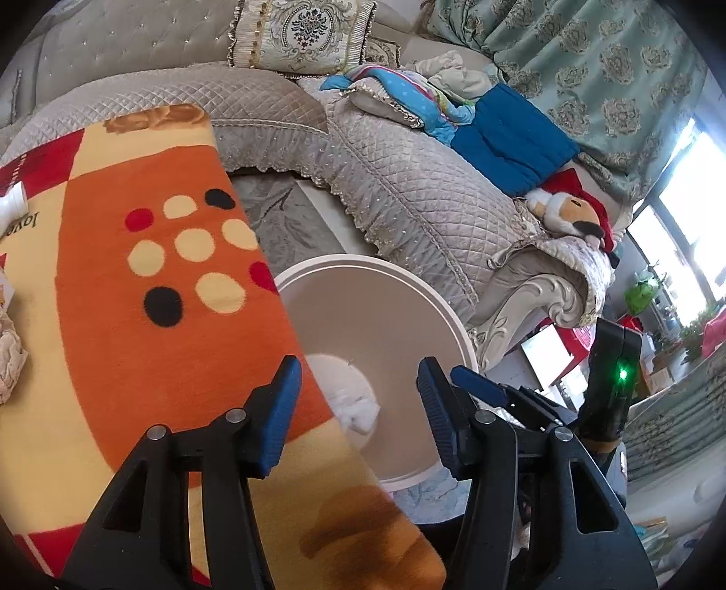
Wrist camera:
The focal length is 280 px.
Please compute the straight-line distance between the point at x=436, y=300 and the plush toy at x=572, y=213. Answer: My estimate is 744mm.
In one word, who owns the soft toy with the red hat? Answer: Unknown
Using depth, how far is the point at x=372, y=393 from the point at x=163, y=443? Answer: Roughly 458mm.
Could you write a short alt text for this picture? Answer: A robot gripper reaches toward a round tub beside a colourful cloth, with a quilted sofa in the background.
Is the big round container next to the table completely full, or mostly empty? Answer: Mostly empty
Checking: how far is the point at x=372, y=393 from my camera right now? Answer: I'd estimate 491mm.
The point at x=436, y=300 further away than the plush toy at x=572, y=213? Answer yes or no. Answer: No.
